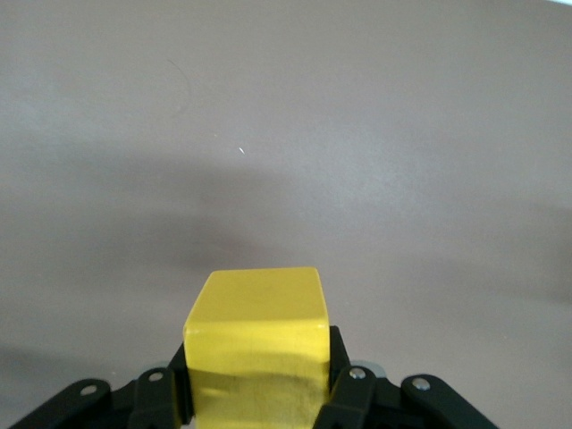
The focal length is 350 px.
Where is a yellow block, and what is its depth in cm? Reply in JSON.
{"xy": [256, 331], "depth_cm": 11.5}
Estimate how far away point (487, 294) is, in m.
0.375
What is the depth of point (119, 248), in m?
0.362
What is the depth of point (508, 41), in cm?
34.6
